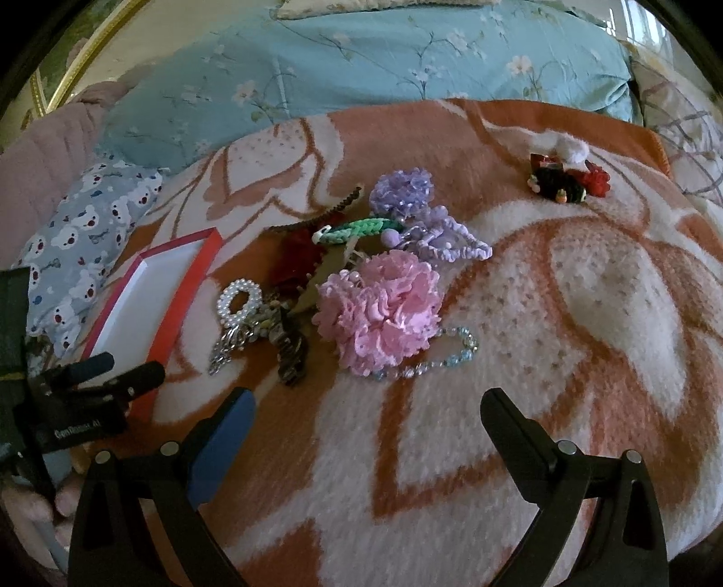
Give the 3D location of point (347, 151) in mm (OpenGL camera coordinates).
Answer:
(-33, 274, -427)

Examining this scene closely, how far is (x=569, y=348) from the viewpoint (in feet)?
0.480

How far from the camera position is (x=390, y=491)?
12.6 cm

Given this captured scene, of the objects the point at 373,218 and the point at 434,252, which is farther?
the point at 373,218

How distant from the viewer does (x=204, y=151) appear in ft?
1.676

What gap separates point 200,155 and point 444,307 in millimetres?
674

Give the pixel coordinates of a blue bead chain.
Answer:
(451, 361)

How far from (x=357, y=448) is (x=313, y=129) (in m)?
0.516

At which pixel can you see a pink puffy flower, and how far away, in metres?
(380, 311), 0.165 metres

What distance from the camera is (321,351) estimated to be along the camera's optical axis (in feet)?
0.697

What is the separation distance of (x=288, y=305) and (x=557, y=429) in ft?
0.809

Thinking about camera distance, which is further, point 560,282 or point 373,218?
point 373,218

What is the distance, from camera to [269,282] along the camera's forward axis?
30.4 centimetres

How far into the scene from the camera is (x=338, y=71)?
15.33 inches

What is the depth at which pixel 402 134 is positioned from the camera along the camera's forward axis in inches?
15.83

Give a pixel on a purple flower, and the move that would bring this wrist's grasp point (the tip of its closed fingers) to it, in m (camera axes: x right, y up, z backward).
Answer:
[403, 190], offset (0.038, 0.166, -0.149)

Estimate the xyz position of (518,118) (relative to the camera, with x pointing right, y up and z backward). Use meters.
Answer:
(0.281, 0.357, -0.369)

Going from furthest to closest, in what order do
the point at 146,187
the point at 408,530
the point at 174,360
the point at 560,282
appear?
the point at 146,187, the point at 174,360, the point at 560,282, the point at 408,530

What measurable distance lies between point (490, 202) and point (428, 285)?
0.538 ft

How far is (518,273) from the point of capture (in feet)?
0.662
